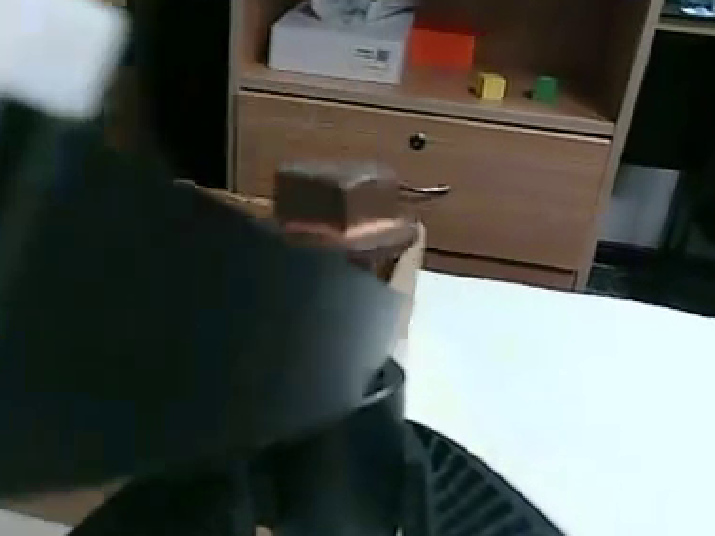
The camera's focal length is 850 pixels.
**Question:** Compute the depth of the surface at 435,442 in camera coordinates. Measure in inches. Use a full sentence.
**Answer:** From where the picture was taken, the surface at 435,442 is about 4.9 inches away.

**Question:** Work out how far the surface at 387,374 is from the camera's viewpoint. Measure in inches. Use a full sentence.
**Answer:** From the lens, the surface at 387,374 is about 4.8 inches away.

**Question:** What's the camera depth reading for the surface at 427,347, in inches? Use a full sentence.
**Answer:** The range from the camera to the surface at 427,347 is 15.0 inches.

